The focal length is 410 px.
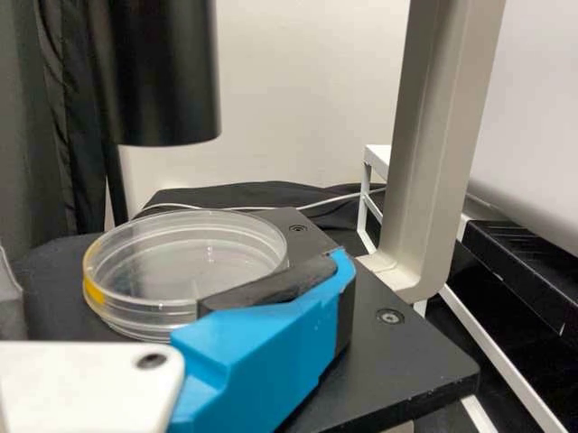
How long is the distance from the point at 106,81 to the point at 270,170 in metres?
0.802

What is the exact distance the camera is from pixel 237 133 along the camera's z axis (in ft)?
2.938

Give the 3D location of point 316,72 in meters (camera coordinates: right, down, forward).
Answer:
(0.065, -0.298, 0.863)

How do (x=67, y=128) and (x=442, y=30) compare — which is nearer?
(x=442, y=30)

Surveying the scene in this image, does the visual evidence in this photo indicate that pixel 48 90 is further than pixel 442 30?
Yes

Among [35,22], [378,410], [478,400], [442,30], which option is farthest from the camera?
[35,22]

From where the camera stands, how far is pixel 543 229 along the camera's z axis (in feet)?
0.883

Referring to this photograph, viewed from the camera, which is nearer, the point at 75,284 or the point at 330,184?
the point at 75,284

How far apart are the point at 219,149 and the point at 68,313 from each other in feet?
2.481

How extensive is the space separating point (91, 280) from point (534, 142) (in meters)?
0.277

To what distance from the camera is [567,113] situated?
24.4 cm

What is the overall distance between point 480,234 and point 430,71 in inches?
6.78

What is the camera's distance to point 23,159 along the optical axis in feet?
2.331

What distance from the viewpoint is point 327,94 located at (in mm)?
884

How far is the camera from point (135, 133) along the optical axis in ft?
0.462

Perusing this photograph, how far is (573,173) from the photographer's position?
242mm

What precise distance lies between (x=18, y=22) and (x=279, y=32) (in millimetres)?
461

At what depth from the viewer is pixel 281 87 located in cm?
86.6

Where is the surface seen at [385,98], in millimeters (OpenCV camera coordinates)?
(220, -255, 906)

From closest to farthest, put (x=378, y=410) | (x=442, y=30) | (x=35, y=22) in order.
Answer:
(x=378, y=410) → (x=442, y=30) → (x=35, y=22)

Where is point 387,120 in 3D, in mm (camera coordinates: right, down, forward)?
(231, -211, 925)

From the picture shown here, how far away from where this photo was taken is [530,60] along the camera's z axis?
10.73 inches

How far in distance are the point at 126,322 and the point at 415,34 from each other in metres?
0.177
